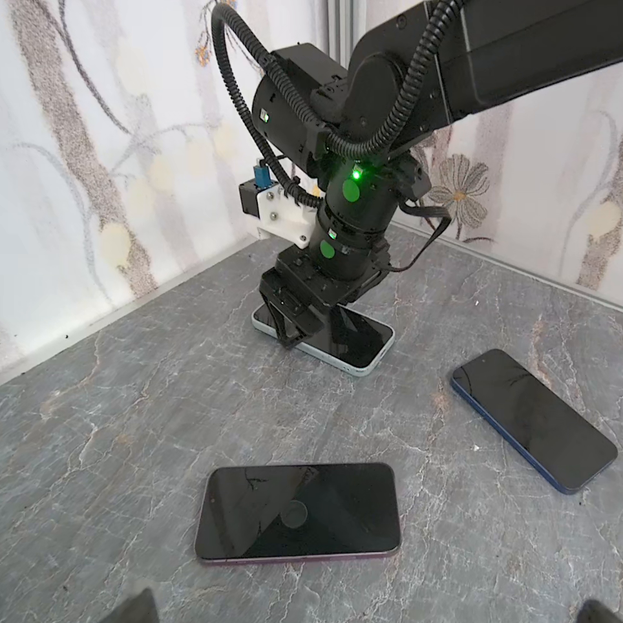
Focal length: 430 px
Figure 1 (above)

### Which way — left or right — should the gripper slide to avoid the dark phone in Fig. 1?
left

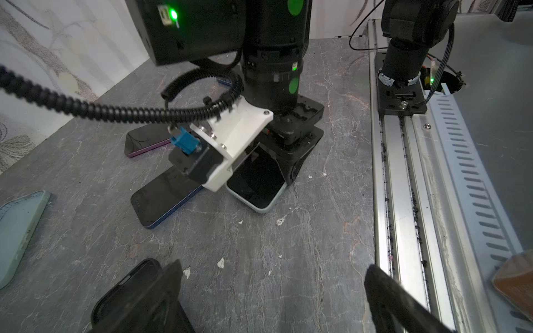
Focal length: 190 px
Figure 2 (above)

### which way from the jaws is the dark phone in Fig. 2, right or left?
left

